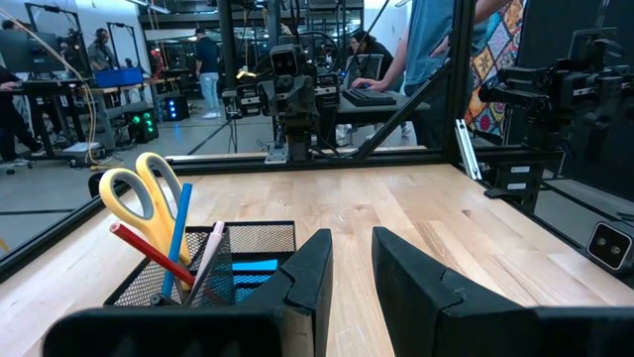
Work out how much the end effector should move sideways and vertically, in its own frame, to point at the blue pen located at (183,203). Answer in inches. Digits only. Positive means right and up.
-4.7, -1.9

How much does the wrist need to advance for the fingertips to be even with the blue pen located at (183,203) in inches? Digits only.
5.4

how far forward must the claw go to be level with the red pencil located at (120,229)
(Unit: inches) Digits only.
3.0

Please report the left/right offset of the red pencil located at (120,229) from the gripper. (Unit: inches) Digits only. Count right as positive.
-5.2

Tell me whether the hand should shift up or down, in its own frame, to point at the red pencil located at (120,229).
down

